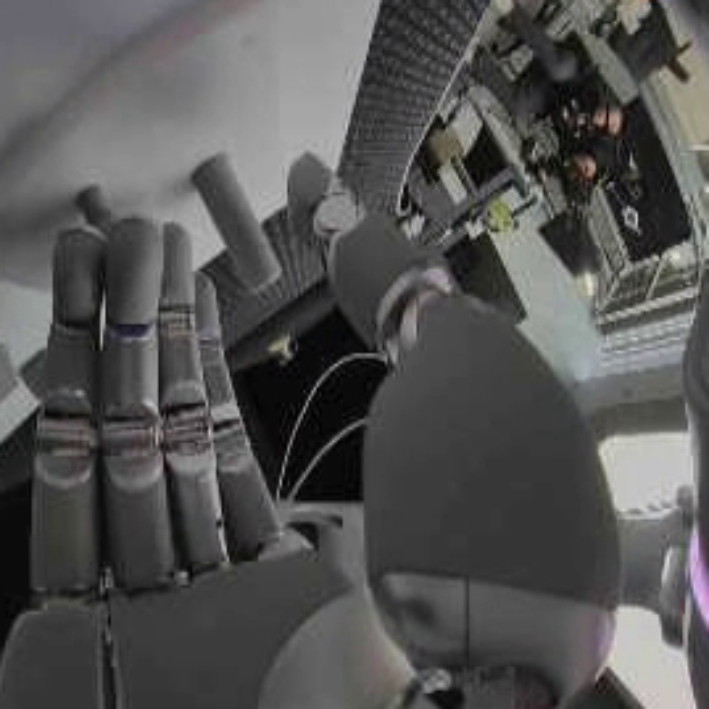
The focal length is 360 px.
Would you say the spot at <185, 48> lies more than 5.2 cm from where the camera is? yes
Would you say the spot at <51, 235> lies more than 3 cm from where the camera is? yes
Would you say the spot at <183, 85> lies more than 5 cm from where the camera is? yes
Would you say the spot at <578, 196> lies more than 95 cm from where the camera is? yes
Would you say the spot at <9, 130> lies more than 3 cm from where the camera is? yes
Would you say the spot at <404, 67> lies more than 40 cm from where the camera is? no
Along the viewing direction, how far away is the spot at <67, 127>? approximately 6.1 cm
